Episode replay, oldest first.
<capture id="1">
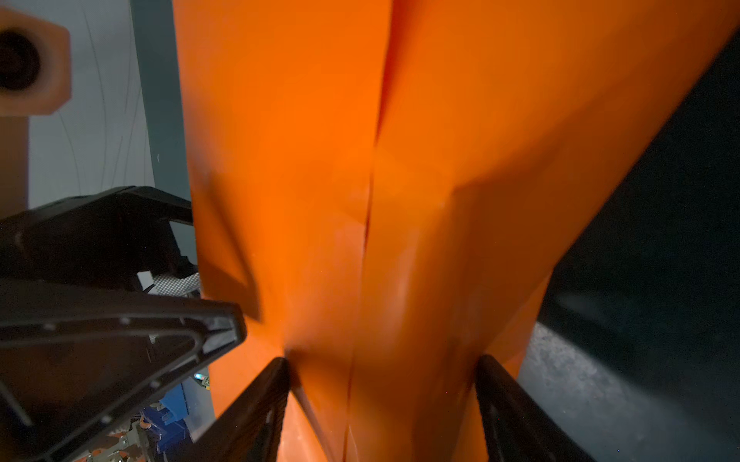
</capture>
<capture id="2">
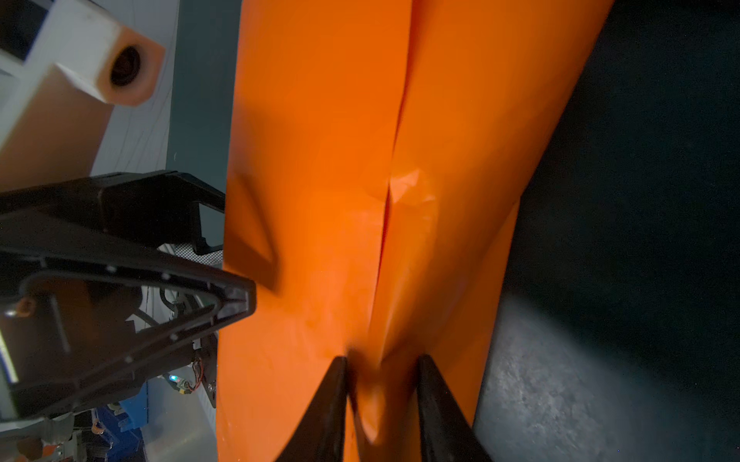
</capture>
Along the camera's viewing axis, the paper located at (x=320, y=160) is 3.6 inches out.
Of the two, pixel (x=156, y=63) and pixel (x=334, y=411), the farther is pixel (x=156, y=63).
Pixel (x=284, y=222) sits 4.2 inches from the camera.
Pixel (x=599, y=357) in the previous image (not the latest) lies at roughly 3.8 inches from the camera.
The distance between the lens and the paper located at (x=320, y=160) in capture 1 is 2.4 inches.
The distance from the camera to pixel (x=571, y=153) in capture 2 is 4.5 inches.
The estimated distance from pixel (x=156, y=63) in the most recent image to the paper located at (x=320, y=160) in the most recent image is 3.8 inches.
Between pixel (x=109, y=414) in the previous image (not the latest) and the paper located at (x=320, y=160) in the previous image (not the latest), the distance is 4.2 inches.
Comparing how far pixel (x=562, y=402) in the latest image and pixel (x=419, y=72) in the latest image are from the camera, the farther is pixel (x=562, y=402) in the latest image.
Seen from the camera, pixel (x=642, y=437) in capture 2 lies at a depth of 4.0 inches.
